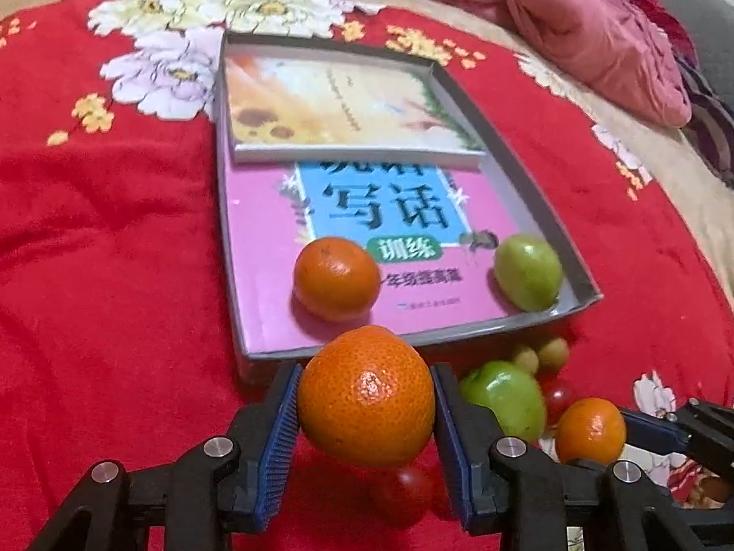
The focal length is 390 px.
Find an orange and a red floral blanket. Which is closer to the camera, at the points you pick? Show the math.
Orange: pixel (364, 399), depth ≈ 9.4 cm
Red floral blanket: pixel (51, 314), depth ≈ 14.9 cm
Compare the depths: 9.4 < 14.9
Answer: orange
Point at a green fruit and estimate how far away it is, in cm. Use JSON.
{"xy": [498, 385], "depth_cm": 18.0}
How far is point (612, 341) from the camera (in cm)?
24.9
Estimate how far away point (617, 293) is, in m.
0.283
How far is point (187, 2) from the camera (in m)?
0.334
